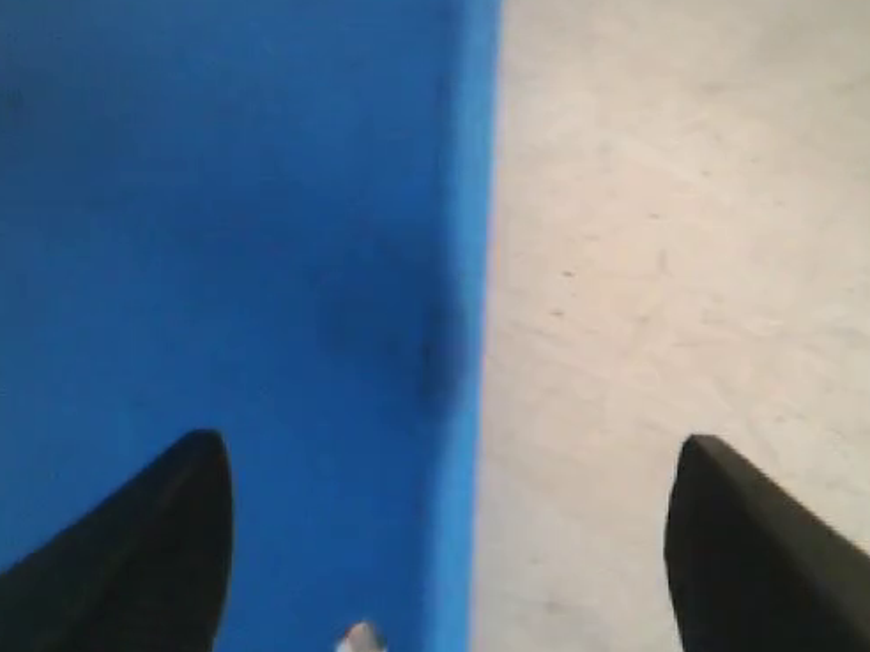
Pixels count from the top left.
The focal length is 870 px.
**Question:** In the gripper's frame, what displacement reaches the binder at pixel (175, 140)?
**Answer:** left 2.4 inches, then up 1.2 inches, then forward 3.5 inches

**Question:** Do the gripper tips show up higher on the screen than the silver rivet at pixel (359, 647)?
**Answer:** yep

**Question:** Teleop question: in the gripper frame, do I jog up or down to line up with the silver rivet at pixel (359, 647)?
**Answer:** down

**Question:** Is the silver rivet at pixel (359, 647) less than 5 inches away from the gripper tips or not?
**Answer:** yep

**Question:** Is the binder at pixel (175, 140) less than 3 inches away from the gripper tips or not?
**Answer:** nope

